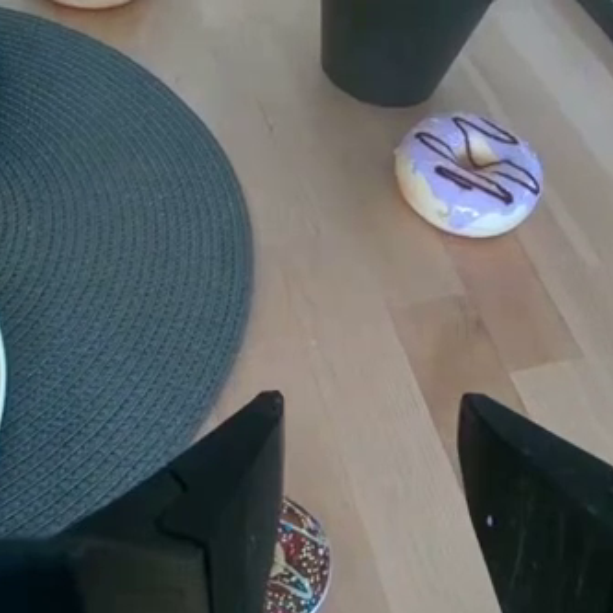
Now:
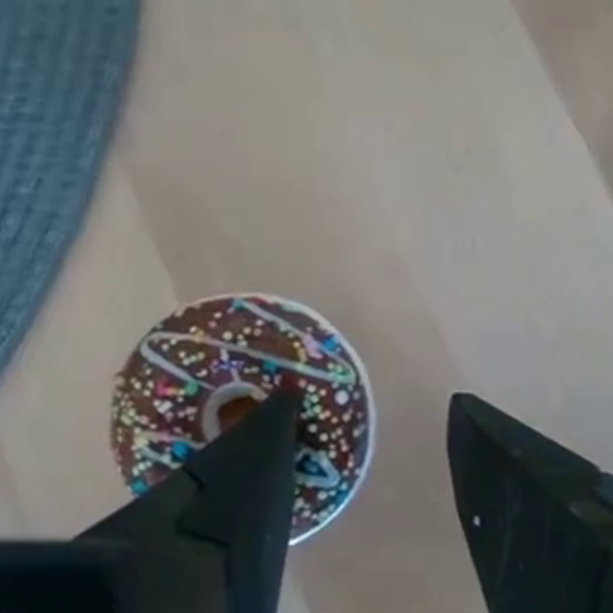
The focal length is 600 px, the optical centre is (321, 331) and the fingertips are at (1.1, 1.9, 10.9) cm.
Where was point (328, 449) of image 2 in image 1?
[310, 577]
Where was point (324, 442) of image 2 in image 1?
[309, 573]
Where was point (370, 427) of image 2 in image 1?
[335, 575]
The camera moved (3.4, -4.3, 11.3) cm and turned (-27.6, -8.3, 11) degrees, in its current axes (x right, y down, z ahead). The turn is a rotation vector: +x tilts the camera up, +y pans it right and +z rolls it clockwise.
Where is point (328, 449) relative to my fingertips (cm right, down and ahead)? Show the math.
Same point in image 1: (310, 577)
Lens distortion: small
Corrected for the turn = (310, 577) rotated by (27.6, 8.3, -11) degrees = (414, 267)
Shift in y = 267 - 449 = -182 px
Pixels from centre = 267 - 331 = -64 px
Depth = (focal length · move down - pixels from centre · move ahead) / shift = (600 · (-4.3) - (-64) · 11.3) / (-182) = (-2580 - (-723.2)) / (-182) = -1856.8 / (-182) = 10.2 cm
Right of the camera = (x - centre x) · depth / focal length = (328 - 321) · 10.2 / 600 = 0.1 cm
Down from the camera = (y - centre y) · depth / focal length = (449 - 331) · 10.2 / 600 = 2.0 cm
Offset = (right, down, depth) - fingertips = (0.1, 2.0, 10.2) - (1.1, 1.9, 10.9) = (-1.0, 0.1, -0.7) cm
Between the fingers? yes
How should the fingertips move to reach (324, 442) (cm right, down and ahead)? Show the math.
Same point in image 1: (309, 573)
Lens distortion: small
Corrected for the turn = (309, 573) rotated by (27.6, 8.3, -11) degrees = (412, 264)
Shift in y = 264 - 442 = -178 px
Pixels from centre = 264 - 331 = -67 px
Depth = (focal length · move down - pixels from centre · move ahead) / shift = (600 · (-4.3) - (-67) · 11.3) / (-178) = (-2580 - (-757.1)) / (-178) = -1822.9 / (-178) = 10.2 cm
Right of the camera = (x - centre x) · depth / focal length = (324 - 321) · 10.2 / 600 = 0.1 cm
Down from the camera = (y - centre y) · depth / focal length = (442 - 331) · 10.2 / 600 = 1.9 cm
Offset = (right, down, depth) - fingertips = (0.1, 1.9, 10.2) - (1.1, 1.9, 10.9) = (-1.0, 0.0, -0.7) cm
Between the fingers? yes
